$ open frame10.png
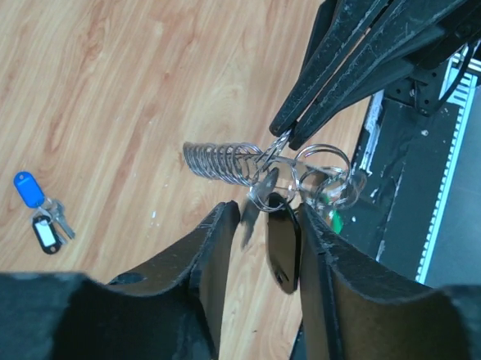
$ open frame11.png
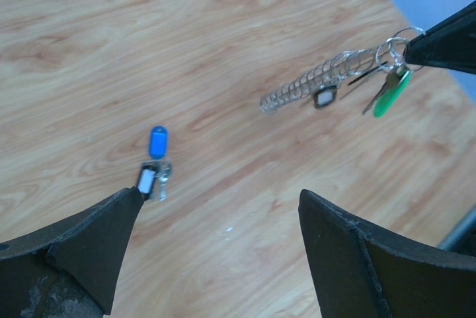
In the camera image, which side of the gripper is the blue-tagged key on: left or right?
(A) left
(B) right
A

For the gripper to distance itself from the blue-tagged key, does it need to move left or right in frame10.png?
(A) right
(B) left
A

